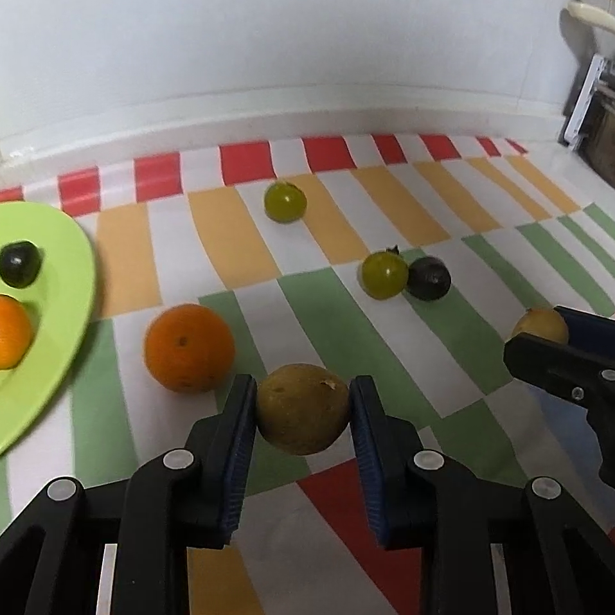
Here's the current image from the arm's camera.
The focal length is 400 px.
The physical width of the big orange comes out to 4 cm.
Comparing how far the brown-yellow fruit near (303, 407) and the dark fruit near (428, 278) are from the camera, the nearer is the brown-yellow fruit.
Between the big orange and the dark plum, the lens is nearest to the big orange.
